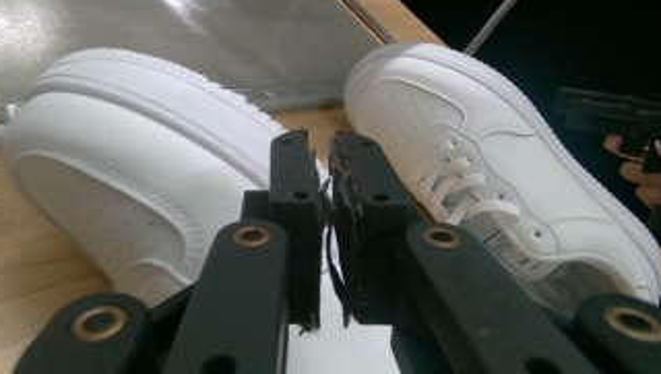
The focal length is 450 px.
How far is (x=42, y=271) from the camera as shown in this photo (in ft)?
0.634

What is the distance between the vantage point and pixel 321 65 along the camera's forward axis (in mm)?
448

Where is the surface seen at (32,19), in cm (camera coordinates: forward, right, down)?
(28.6, -20.4, -11.4)

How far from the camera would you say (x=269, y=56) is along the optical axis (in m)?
0.408

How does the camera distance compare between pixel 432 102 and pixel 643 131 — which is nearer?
pixel 432 102

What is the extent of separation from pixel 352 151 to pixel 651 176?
15.41 inches

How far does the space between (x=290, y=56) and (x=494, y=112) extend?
7.83 inches

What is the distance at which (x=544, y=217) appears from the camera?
0.971 ft

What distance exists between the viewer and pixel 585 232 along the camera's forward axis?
0.297 m

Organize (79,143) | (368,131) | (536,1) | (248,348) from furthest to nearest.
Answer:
(536,1), (368,131), (79,143), (248,348)

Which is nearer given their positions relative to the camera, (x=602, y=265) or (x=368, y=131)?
(x=602, y=265)

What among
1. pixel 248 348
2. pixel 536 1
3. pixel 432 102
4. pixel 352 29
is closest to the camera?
pixel 248 348

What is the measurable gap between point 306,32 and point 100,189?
0.374m

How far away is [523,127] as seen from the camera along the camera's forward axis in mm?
326

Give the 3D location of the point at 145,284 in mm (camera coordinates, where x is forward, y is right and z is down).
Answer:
(162, -69, 36)

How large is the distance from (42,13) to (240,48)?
15.7 cm

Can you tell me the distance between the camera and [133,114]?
0.150 m

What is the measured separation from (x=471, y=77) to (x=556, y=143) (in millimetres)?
80

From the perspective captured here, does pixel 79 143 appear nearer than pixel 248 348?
No

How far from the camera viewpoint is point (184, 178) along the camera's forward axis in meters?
0.148

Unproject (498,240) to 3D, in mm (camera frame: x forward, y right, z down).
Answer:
(309, 111, 36)

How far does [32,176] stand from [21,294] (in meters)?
0.062

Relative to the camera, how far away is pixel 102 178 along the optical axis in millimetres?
147
